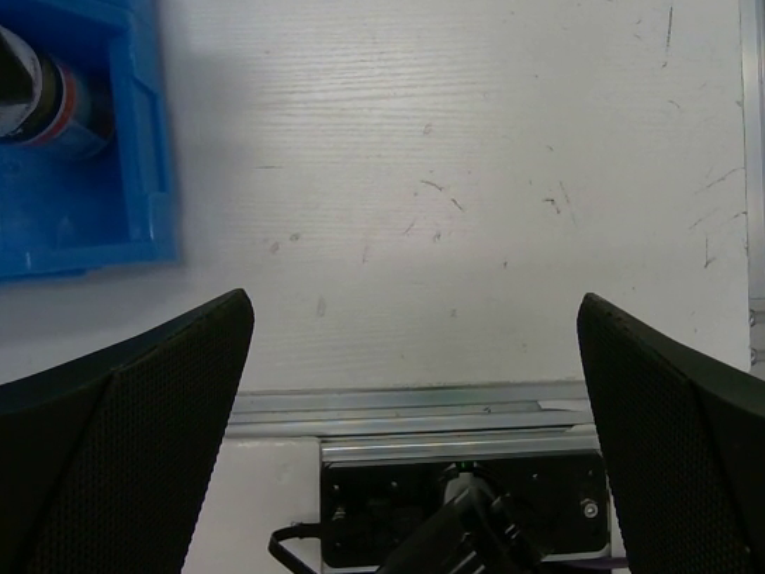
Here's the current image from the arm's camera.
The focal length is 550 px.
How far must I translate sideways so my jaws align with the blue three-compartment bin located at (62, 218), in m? Left 0.250 m.
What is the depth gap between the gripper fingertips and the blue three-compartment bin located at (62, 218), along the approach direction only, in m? About 0.165 m.
